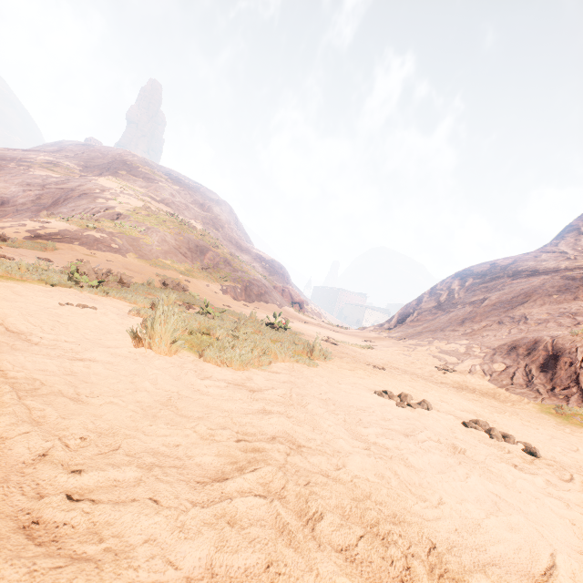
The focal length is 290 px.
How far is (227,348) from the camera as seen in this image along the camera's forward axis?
3.64m

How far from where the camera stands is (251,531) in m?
1.02

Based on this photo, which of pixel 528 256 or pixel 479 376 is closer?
pixel 479 376

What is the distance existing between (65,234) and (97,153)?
5708cm

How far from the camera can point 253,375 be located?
9.86 feet

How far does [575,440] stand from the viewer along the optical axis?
457cm

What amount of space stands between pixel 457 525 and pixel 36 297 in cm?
503

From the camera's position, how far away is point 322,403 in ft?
9.07

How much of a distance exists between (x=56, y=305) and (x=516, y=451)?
221 inches

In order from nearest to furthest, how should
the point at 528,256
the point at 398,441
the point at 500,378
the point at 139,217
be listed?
the point at 398,441 < the point at 500,378 < the point at 139,217 < the point at 528,256

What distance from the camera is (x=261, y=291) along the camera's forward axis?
2866 cm

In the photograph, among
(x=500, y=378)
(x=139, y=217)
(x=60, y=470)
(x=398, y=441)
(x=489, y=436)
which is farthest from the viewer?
(x=139, y=217)

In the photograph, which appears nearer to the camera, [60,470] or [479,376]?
[60,470]

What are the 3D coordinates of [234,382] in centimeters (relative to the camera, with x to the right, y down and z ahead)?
(-53, 85, 273)

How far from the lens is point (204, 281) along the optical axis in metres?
20.7

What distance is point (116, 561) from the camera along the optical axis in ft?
2.58

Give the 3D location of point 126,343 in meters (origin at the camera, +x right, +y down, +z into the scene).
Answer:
(-1.66, 0.52, 2.92)

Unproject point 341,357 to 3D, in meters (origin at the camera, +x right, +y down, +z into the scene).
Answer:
(1.19, 1.58, 6.98)

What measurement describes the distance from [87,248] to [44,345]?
1710 cm

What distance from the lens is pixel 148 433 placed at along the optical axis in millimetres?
1460

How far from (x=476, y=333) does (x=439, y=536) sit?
14.1m

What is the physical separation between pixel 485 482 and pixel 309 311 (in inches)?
1856

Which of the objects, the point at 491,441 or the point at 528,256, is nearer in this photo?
the point at 491,441
